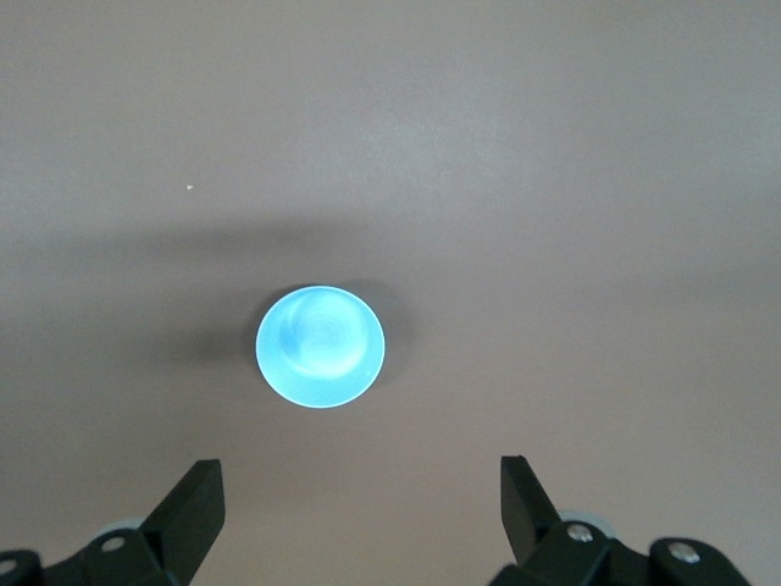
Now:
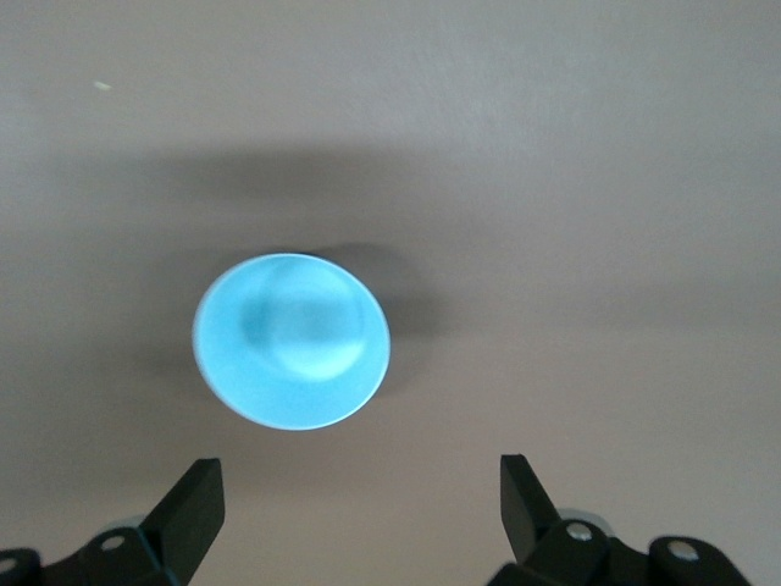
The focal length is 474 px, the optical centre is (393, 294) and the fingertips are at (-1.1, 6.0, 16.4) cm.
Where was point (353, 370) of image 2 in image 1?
[357, 366]
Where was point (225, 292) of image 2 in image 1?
[272, 316]
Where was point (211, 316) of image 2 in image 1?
[263, 332]
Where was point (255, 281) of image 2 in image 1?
[291, 308]
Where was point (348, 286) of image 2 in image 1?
[355, 306]
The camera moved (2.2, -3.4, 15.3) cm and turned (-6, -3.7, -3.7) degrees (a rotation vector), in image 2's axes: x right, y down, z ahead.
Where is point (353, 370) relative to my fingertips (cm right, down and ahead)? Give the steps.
In image 1: (357, 366)
Lens distortion: small
Without the rotation = (357, 366) rotated by (6, 3.7, 3.7) degrees = (385, 314)
Parallax in y = 314 - 370 = -56 px
Pixels from centre = 314 - 294 = 20 px
Depth = (focal length · move down - pixels from centre · move ahead) / parallax = (474 · (-3.4) - 20 · 15.3) / (-56) = (-1611.6 - 306) / (-56) = -1917.6 / (-56) = 34.2 cm
Right of the camera = (x - centre x) · depth / focal length = (353 - 393) · 34.2 / 474 = -2.9 cm
Down from the camera = (y - centre y) · depth / focal length = (370 - 294) · 34.2 / 474 = 5.5 cm
From the fingertips = (right, down, depth) - fingertips = (-2.9, 5.5, 34.2) - (-1.1, 6.0, 16.4) = (-1.8, -0.5, 17.8) cm
Is that point where the fingertips would close? no
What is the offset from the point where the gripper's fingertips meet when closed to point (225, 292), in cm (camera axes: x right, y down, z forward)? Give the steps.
In image 1: (272, 316)
Lens distortion: small
Without the rotation = (272, 316) rotated by (6, 3.7, 3.7) degrees = (304, 260)
Parallax in x = 304 - 225 = 79 px
Pixels from centre = 304 - 393 = -89 px
Depth = (focal length · move right - pixels from centre · move ahead) / parallax = (474 · 2.2 - (-89) · 15.3) / 79 = (1042.8 - (-1361.7)) / 79 = 2404.5 / 79 = 30.4 cm
Right of the camera = (x - centre x) · depth / focal length = (225 - 393) · 30.4 / 474 = -10.8 cm
Down from the camera = (y - centre y) · depth / focal length = (292 - 294) · 30.4 / 474 = -0.1 cm
From the fingertips = (right, down, depth) - fingertips = (-10.8, -0.1, 30.4) - (-1.1, 6.0, 16.4) = (-9.7, -6.1, 14.0) cm
Is that point where the fingertips would close? no
